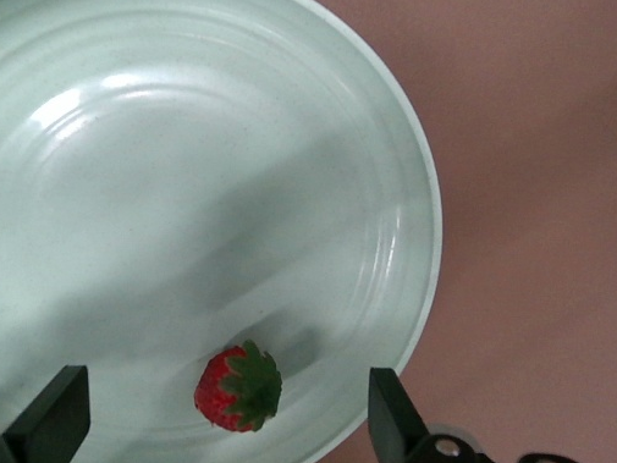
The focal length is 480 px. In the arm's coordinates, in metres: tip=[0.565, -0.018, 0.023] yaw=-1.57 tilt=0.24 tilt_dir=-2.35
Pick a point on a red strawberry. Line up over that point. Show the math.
Red strawberry: pixel (238, 389)
Where the gripper would land: (223, 338)
Gap right in the picture ~ 0.003 m
Gap up in the picture ~ -0.011 m
Picture right, in the arm's axes = (cos(yaw), sin(yaw)) = (cos(-1.57), sin(-1.57)) = (0.001, -1.000)
Picture up, in the arm's axes = (-sin(yaw), cos(yaw)) = (1.000, 0.001)
Move = gap right * picture right + gap up * picture up = 0.003 * (0.001, -1.000) + (-0.011) * (1.000, 0.001) = (-0.011, -0.003) m
Target = tip + move = (0.565, -0.018) + (-0.011, -0.003) = (0.554, -0.021) m
Distance to move = sqrt((-0.011)**2 + (-0.003)**2) = 0.011 m
Lined up to begin with (within 0.02 m)? 0.011 < 0.02, so yes
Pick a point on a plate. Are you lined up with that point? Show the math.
Plate: pixel (143, 163)
Where the gripper would land: (223, 338)
Gap right in the picture ~ -0.026 m
Gap up in the picture ~ 0.072 m
Picture right, in the arm's axes = (cos(yaw), sin(yaw)) = (cos(-1.57), sin(-1.57)) = (0.001, -1.000)
Picture up, in the arm's axes = (-sin(yaw), cos(yaw)) = (1.000, 0.001)
Move = gap right * picture right + gap up * picture up = -0.026 * (0.001, -1.000) + 0.072 * (1.000, 0.001) = (0.072, 0.026) m
Target = tip + move = (0.565, -0.018) + (0.072, 0.026) = (0.637, 0.008) m
Distance to move = sqrt(0.072**2 + 0.026**2) = 0.077 m
Lined up (within 0.02 m)? 0.077 >= 0.02, so no
